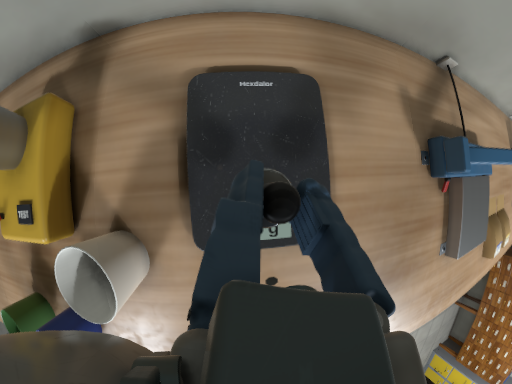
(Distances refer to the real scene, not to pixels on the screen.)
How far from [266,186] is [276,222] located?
0.87 inches

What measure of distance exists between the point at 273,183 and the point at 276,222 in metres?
0.023

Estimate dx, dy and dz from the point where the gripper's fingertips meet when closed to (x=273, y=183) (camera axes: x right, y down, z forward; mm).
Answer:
(8, 3, -30)

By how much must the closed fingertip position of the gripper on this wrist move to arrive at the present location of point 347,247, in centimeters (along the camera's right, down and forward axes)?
(4.4, 3.5, -5.7)

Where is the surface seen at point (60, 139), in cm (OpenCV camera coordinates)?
(-26.8, -7.2, 18.5)

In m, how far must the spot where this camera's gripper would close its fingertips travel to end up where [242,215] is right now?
0.067

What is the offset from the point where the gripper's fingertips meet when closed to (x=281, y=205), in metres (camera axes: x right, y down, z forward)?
(0.013, 0.015, -0.033)

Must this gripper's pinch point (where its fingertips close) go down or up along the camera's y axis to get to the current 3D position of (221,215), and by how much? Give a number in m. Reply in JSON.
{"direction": "down", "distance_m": 0.017}

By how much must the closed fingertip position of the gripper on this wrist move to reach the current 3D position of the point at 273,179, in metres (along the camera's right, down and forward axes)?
(0.013, -0.003, 0.024)

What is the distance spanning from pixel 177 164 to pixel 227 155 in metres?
0.065

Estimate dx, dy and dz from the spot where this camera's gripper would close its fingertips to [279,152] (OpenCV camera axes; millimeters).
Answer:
(25, -38, 84)

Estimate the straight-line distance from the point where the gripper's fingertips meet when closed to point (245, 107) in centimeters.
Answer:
12.1

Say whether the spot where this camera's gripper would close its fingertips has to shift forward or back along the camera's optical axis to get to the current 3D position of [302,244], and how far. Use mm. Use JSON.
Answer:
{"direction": "back", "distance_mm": 29}

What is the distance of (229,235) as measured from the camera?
0.076 meters

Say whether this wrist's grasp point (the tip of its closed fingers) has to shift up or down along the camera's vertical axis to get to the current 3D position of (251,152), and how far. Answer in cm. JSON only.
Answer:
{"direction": "up", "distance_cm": 3.7}

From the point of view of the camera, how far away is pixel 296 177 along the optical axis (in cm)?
23.7

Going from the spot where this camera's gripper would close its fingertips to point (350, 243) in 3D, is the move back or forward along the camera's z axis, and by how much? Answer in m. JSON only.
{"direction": "back", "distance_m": 0.055}

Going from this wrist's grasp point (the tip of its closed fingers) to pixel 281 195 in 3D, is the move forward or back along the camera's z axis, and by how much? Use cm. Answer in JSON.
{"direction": "back", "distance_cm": 3.3}

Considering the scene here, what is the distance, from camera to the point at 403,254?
0.284 m

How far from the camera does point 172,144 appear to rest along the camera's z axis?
9.29 inches
